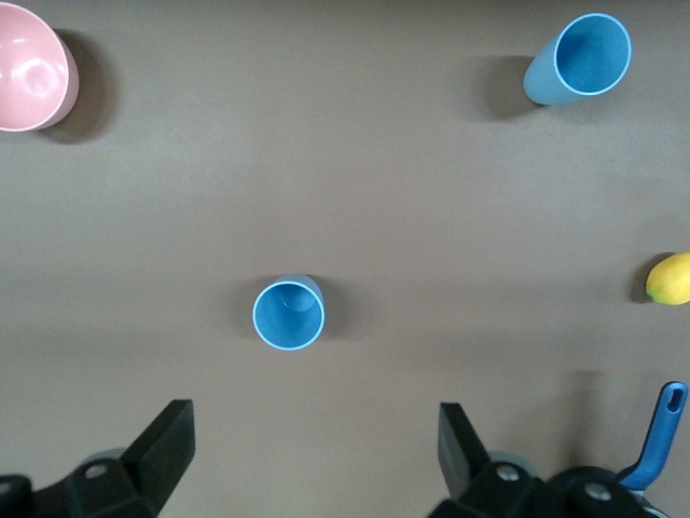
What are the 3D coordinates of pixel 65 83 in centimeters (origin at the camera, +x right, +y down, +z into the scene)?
(-31.7, -19.9, 46.4)

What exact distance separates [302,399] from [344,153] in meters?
0.340

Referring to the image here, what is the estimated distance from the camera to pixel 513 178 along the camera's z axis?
535 millimetres

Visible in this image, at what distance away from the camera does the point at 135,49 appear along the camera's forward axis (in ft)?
1.663

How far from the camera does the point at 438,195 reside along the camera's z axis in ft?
1.764

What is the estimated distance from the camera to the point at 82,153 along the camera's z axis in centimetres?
52.6

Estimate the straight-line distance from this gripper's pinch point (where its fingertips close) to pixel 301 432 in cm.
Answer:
46.8

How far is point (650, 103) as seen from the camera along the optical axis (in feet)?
1.709

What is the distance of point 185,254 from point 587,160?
534mm

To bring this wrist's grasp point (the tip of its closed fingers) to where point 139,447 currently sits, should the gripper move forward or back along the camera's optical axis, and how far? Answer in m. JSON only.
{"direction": "back", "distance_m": 0.047}

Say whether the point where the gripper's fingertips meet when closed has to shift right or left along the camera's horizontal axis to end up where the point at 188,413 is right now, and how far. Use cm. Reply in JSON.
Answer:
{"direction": "left", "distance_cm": 4.5}

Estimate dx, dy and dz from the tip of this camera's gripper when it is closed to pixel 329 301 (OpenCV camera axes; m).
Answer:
(-0.014, -0.005, 0.396)

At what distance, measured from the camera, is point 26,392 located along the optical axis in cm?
57.8

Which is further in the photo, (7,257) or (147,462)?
(7,257)

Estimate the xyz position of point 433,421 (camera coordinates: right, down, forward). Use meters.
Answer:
(0.122, 0.227, 0.589)

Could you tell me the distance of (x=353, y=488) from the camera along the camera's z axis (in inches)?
23.85

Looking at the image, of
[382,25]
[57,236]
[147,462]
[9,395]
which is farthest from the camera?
[9,395]

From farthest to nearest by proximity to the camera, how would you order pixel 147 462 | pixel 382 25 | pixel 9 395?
pixel 9 395 > pixel 382 25 > pixel 147 462

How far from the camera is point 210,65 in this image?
51.0cm

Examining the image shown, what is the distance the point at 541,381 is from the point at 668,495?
0.871 feet

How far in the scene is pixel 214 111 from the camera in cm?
51.9

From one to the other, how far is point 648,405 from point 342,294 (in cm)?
46.3

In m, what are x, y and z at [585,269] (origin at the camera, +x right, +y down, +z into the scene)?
(0.318, 0.011, 0.554)

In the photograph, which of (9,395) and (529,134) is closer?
(529,134)

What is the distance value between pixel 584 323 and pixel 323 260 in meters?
0.366

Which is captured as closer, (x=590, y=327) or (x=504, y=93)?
(x=504, y=93)

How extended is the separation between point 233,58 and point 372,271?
1.041ft
